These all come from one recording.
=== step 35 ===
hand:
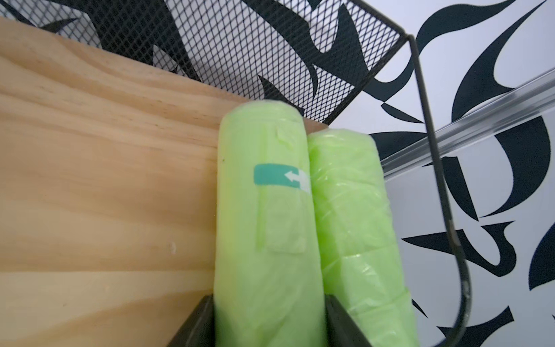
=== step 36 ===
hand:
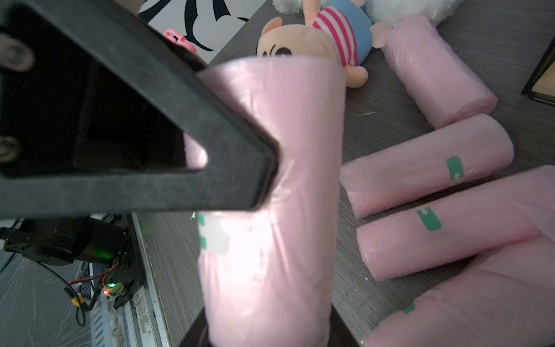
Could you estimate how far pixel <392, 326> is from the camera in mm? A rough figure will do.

Around 169 millimeters.

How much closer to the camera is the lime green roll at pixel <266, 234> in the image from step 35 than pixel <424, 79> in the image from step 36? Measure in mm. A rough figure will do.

161 millimeters.

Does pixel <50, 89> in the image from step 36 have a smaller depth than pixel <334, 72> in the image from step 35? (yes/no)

Yes.

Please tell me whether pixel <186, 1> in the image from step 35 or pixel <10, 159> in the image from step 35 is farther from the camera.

Pixel <186, 1> in the image from step 35.

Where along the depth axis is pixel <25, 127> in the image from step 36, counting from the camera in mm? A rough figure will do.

Around 60 millimeters.

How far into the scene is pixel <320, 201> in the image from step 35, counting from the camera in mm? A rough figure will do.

Around 118 millimeters.

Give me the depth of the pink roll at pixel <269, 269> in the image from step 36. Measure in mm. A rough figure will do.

Around 55 millimeters.

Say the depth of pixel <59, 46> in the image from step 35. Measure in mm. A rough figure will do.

Around 120 millimeters.

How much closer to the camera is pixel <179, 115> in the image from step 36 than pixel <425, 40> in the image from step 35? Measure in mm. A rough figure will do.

229 millimeters.

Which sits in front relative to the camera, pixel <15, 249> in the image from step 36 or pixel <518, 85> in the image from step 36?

Pixel <518, 85> in the image from step 36.

